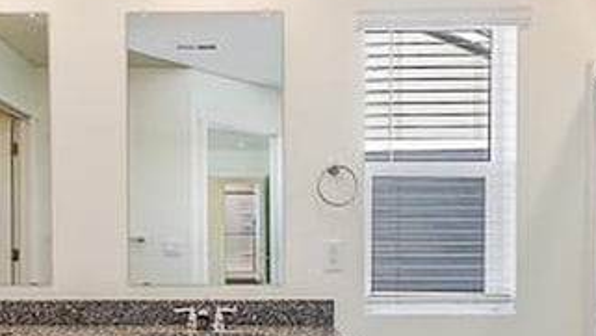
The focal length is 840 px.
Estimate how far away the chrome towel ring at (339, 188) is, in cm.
319.1
